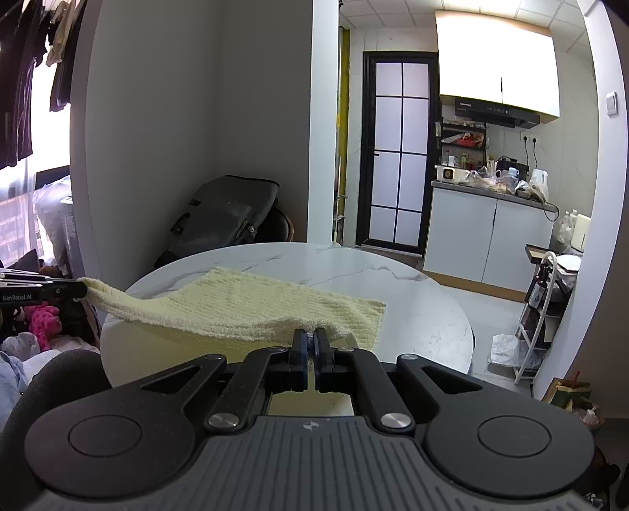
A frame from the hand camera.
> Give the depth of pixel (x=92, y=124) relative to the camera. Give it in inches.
It's about 26.1 in away.
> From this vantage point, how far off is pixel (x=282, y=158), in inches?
Around 41.8 in.
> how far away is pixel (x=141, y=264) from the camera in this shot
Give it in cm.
Close to 98.3 cm.
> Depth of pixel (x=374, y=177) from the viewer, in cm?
The camera is 264.6 cm from pixel (x=374, y=177).
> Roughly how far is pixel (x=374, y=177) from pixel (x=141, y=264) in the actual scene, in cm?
~224.5 cm
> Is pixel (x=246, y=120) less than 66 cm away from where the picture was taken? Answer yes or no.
No.
